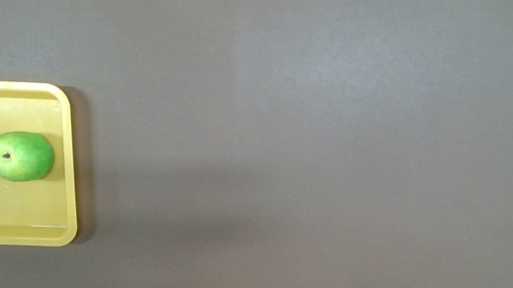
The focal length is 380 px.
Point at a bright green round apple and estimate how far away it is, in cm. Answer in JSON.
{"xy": [19, 155], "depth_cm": 56.6}
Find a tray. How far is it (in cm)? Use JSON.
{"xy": [28, 213], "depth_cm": 65.2}
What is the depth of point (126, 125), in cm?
62.5
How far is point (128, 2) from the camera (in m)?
0.59
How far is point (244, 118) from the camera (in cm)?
62.3
